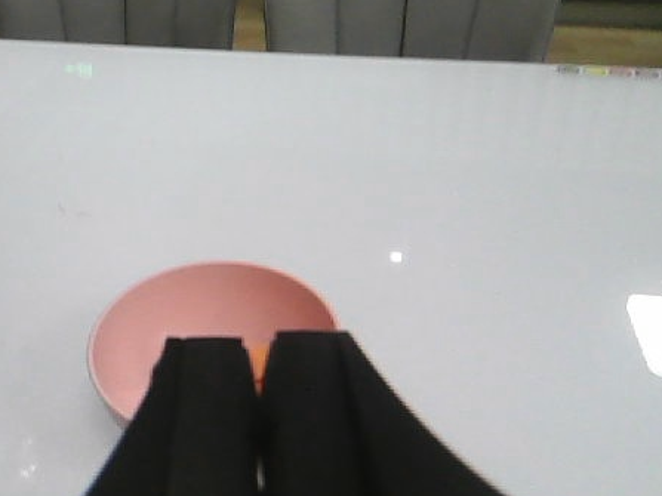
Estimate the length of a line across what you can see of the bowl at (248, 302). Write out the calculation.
Actual size ≈ 13.4 cm
Edges: (89, 368), (304, 284)
Size in pixels = √((304 - 89)² + (368 - 284)²) = 231 px
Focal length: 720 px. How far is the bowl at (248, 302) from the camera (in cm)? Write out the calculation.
Depth = focal length × actual size / size in pixels = 720 × 13.4 / 231 = 41.8 cm
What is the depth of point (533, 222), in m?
0.577
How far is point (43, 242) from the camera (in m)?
0.576
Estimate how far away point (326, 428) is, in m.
0.094
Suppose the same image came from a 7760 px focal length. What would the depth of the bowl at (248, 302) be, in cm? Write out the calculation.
Depth = focal length × actual size / size in pixels = 7760 × 13.4 / 231 = 450.1 cm
